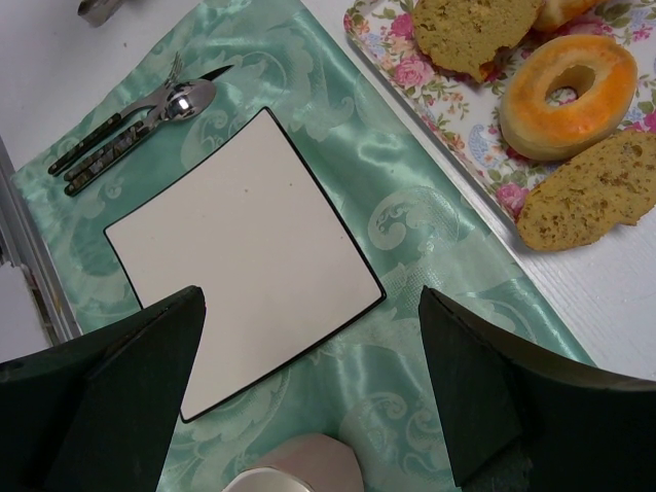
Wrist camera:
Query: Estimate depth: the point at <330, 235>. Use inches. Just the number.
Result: 13.9
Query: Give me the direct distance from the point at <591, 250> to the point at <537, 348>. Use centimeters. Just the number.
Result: 26.6
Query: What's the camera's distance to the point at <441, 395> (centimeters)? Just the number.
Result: 12.4
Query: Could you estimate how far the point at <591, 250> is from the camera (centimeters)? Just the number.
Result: 30.9
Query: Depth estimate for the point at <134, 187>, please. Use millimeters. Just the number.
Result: 440
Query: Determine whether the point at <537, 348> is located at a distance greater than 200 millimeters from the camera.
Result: No
